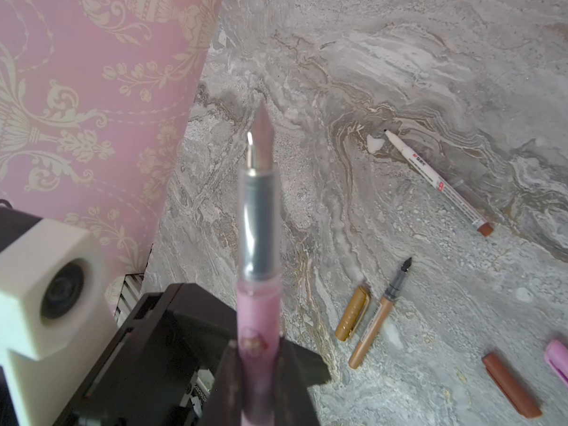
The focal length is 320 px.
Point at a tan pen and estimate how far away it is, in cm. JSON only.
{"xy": [392, 292], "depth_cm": 30.8}
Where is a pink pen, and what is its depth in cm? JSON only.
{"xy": [260, 186], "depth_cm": 7.4}
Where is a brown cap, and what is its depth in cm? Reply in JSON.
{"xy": [518, 397], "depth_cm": 23.6}
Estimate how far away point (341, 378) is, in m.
0.340
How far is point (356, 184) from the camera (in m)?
0.360
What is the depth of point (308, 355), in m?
0.138
